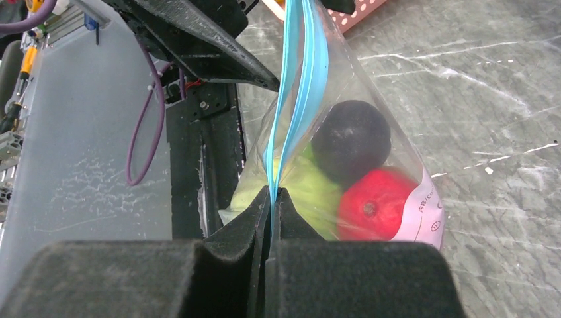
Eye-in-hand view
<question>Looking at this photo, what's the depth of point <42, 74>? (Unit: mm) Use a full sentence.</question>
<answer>Seen from the camera, point <42, 74> lies at a depth of 674 millimetres.</answer>
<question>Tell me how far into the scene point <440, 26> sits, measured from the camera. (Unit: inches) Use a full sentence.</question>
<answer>The estimated depth of point <440, 26> from the camera is 13.8 inches.</answer>
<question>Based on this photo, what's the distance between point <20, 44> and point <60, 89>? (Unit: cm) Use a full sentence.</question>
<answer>The estimated distance from point <60, 89> to point <20, 44> is 28.9 centimetres.</answer>
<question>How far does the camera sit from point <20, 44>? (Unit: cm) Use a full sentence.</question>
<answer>The camera is separated from point <20, 44> by 75.3 centimetres.</answer>
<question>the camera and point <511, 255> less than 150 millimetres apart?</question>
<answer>nope</answer>
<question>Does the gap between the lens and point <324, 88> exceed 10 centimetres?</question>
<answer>yep</answer>
